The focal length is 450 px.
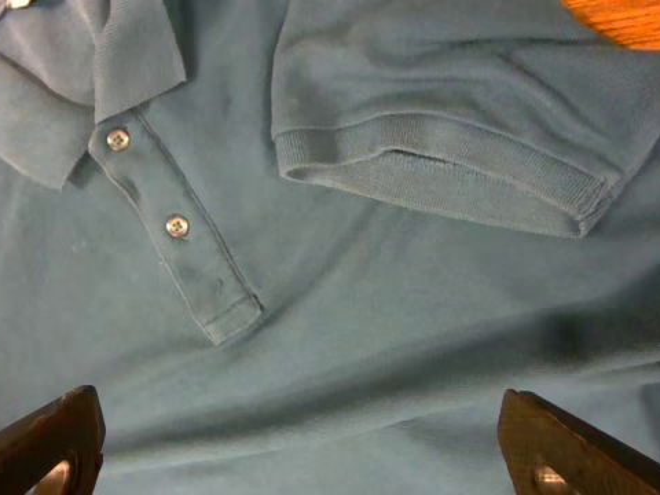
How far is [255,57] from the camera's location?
0.23 meters

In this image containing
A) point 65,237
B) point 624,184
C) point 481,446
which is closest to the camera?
point 624,184

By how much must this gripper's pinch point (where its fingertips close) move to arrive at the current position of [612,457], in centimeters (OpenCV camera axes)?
(4.6, -0.4, -2.8)

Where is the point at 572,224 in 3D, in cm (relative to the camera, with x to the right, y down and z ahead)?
(11.8, -1.1, 22.1)

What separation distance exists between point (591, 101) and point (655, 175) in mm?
46

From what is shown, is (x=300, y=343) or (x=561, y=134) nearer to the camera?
(x=561, y=134)

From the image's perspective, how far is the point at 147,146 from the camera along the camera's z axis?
0.25m

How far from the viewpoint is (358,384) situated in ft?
0.80

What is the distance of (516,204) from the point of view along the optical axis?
0.22 metres

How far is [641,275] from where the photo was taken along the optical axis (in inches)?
8.58

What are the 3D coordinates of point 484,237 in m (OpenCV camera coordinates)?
(0.077, -0.005, 0.227)

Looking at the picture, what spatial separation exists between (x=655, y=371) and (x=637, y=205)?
0.08 metres

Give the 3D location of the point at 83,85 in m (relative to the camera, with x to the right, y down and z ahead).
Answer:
(-0.143, -0.094, 0.251)

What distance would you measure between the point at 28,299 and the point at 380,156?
235 millimetres

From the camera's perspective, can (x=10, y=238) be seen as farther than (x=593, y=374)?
Yes

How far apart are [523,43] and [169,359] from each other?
0.25 metres

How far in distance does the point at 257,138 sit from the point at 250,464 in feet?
0.62

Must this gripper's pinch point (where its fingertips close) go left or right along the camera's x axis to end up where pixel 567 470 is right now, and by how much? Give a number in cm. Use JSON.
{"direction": "right", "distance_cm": 4.3}

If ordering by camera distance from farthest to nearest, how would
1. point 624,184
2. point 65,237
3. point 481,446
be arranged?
1. point 65,237
2. point 481,446
3. point 624,184

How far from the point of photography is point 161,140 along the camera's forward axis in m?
0.25

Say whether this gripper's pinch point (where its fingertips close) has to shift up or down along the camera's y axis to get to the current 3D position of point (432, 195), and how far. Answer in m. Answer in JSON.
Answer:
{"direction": "up", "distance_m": 0.061}

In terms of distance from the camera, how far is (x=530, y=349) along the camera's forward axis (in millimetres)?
229

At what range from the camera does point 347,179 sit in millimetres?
234

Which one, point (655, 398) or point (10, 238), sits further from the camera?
point (10, 238)

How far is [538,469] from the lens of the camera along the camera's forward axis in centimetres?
8.4

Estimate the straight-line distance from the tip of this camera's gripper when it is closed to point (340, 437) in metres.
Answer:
0.17

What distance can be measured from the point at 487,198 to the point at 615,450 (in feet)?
0.56
